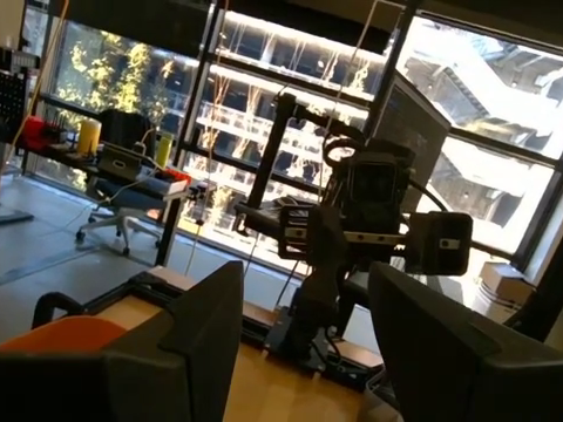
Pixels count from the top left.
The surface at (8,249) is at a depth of 2.555 metres.
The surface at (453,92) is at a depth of 3.407 metres.
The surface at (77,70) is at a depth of 3.676 metres.
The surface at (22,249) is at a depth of 2.622 metres.
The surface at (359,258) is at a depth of 0.405 metres.
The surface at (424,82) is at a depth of 3.435 metres.
